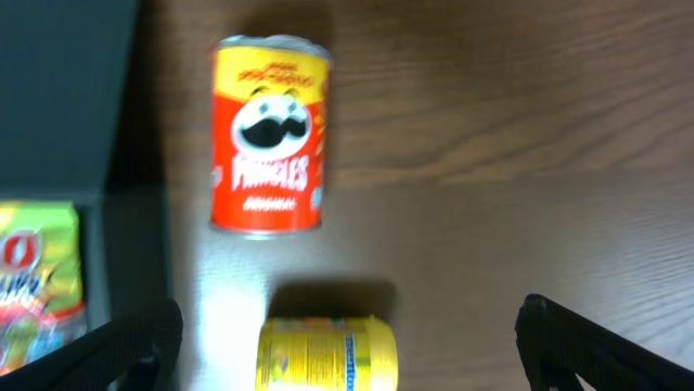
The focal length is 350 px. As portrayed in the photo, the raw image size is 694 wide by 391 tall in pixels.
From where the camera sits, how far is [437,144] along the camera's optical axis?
26.2 centimetres

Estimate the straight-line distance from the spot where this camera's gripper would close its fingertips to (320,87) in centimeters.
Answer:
13.5

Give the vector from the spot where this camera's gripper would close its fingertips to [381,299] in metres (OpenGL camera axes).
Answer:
(0.030, -0.048, -0.181)

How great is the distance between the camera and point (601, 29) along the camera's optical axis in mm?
263

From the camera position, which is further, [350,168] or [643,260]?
[643,260]

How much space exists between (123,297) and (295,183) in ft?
0.37

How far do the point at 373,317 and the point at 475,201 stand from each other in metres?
0.12

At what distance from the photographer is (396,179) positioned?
262mm

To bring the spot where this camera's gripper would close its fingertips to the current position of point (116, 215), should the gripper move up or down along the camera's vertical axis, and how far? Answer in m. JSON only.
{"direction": "up", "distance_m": 0.024}

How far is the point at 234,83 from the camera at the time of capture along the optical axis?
0.18 metres

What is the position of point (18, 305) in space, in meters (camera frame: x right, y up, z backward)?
(-0.200, -0.069, -0.215)

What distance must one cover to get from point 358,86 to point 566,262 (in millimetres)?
224

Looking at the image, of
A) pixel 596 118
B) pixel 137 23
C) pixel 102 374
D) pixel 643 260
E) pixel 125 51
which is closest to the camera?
pixel 102 374

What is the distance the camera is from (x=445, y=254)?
0.28m

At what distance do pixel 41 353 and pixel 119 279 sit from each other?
10.3 centimetres

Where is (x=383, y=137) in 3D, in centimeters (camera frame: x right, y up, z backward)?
(2.9, 4.1, -25.6)

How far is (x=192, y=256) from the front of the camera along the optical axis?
253 millimetres

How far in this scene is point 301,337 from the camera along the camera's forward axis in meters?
0.23

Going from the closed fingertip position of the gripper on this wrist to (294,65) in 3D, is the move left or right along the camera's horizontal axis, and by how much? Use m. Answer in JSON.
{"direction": "left", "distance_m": 0.025}

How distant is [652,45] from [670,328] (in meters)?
0.25

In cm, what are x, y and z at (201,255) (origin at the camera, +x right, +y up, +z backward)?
(-10.3, -4.5, -25.3)

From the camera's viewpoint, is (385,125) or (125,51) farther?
(385,125)

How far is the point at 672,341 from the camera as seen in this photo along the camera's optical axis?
0.32 meters

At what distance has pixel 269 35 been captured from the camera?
23.5cm

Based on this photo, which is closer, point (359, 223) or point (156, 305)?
point (156, 305)

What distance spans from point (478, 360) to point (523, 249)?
0.10 metres

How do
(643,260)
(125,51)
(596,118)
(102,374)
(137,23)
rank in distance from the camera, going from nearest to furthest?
(102,374) → (125,51) → (137,23) → (596,118) → (643,260)
